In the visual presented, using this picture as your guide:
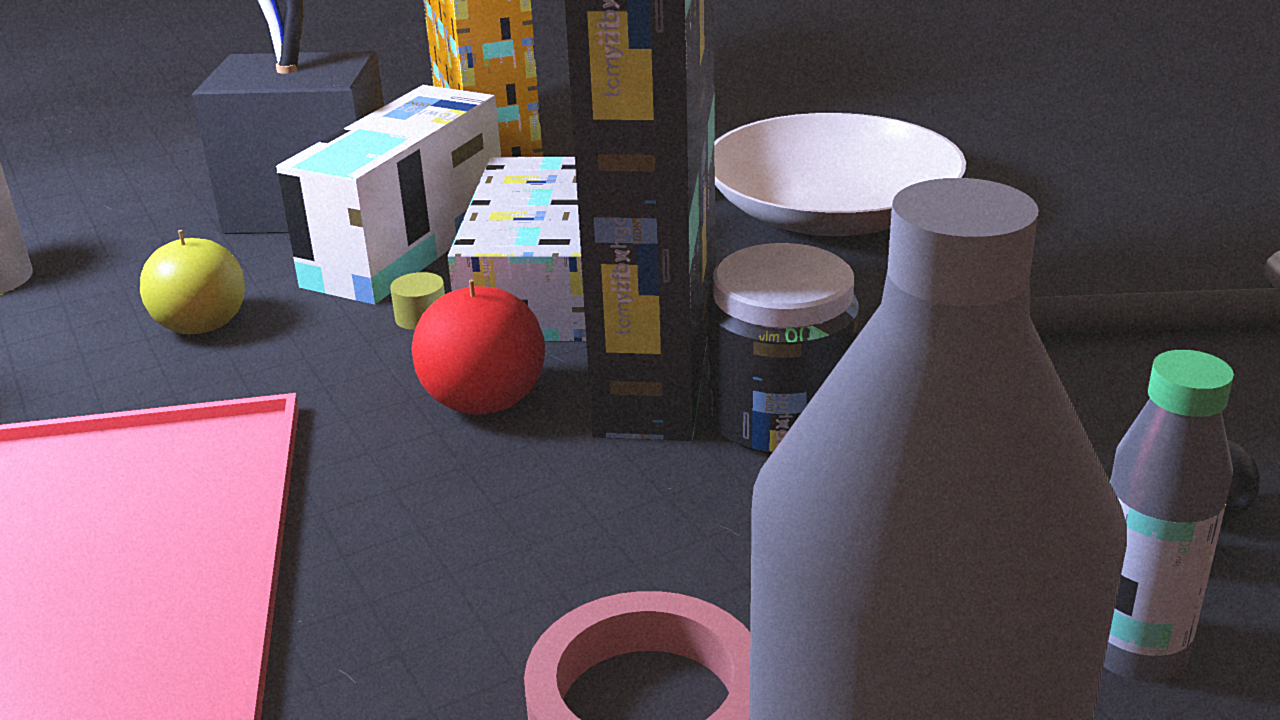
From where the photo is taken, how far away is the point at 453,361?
748 mm

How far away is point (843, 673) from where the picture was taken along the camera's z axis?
0.986 feet

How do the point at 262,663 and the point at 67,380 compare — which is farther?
the point at 67,380

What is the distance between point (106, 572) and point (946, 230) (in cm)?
53.7

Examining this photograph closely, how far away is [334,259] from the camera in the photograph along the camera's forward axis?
0.910m

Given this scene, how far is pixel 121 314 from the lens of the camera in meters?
0.915

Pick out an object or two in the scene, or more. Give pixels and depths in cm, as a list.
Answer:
- box (387, 191): 90.0 cm
- bowl (829, 169): 106.9 cm

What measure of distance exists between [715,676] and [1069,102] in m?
0.796

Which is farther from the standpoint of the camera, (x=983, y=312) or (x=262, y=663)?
(x=262, y=663)

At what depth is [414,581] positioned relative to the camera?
66.2cm

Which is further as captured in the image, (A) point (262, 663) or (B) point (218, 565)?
(B) point (218, 565)

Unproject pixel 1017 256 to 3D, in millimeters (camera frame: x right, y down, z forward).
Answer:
(77, -21, 273)

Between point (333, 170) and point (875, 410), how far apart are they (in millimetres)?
659

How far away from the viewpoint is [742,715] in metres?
0.545

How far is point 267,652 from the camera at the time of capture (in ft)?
2.027

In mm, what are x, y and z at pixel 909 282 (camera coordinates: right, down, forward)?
(57, -16, 280)

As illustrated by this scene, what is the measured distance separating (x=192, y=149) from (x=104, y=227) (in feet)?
0.531

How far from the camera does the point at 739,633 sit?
58.7cm
